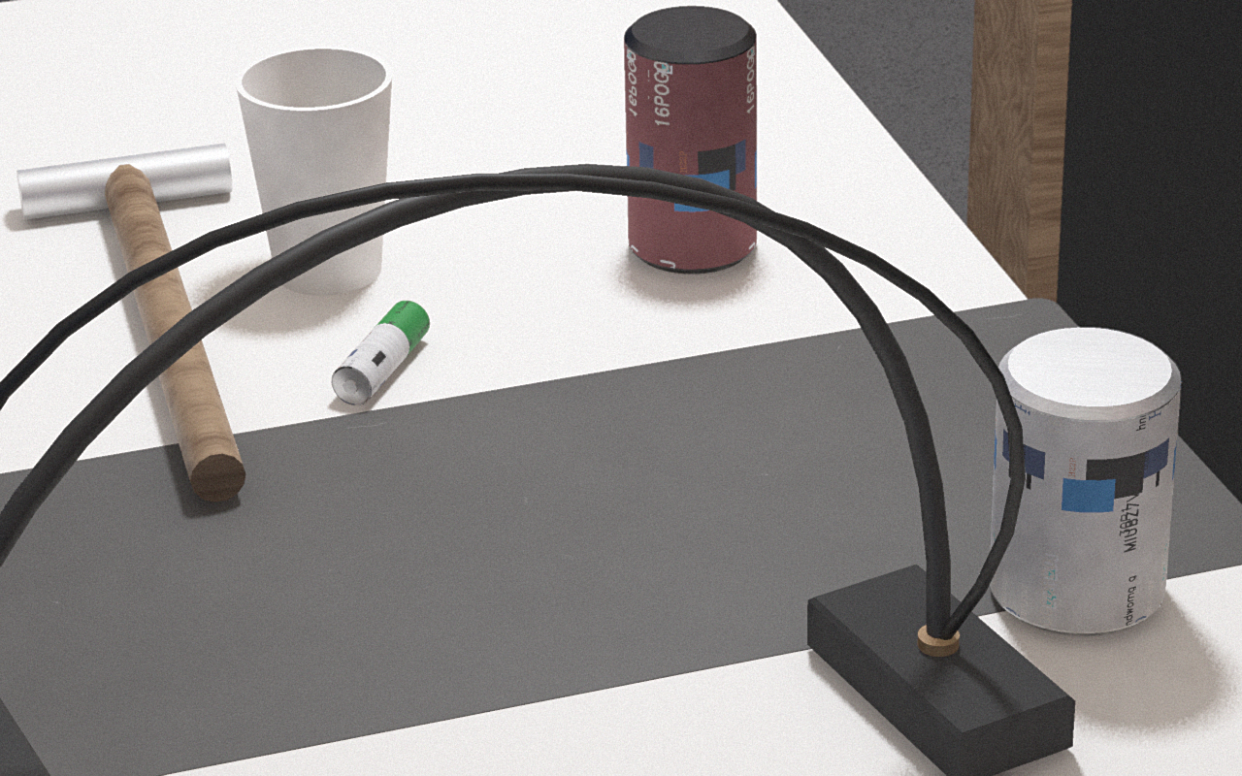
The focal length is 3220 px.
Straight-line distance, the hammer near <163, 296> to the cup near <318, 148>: 0.10 meters.
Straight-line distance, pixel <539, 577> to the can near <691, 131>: 0.30 meters.
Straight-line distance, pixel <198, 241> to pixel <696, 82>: 0.59 meters.
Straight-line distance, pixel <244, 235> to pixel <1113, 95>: 1.20 meters.
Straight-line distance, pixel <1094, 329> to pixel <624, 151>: 0.47 meters.
